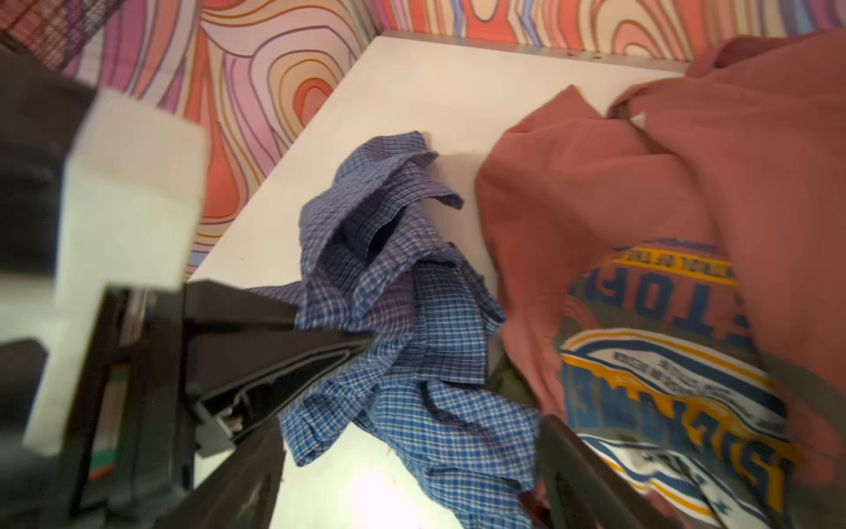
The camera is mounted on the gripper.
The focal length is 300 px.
(1) How far does the TCP still need to travel forward to reach the level of the cloth at pixel (665, 223), in centimetres?
Solution: 11.5 centimeters
(2) Is the cloth at pixel (665, 223) higher or lower than the gripper's aim point in the wrist camera, and by what distance, in centimetres?
Solution: 2.4 centimeters up
(3) What's the horizontal offset of the cloth at pixel (665, 223) from the tool tip in this view, in centimetres?
Solution: 16.7 centimeters right
